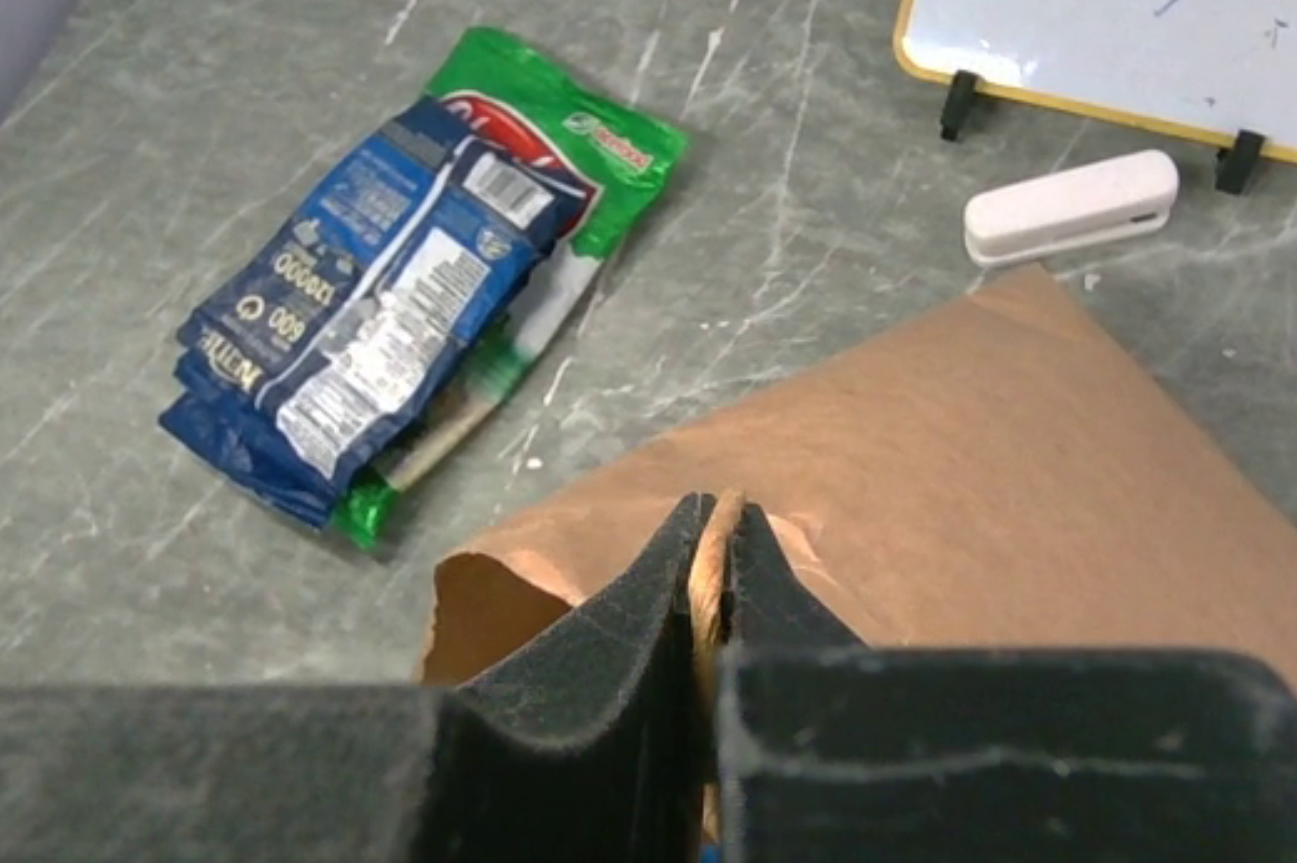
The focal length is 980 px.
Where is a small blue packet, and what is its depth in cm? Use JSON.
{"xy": [318, 355], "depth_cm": 53.7}
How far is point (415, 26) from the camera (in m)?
0.658
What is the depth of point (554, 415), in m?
0.551
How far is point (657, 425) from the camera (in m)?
0.537
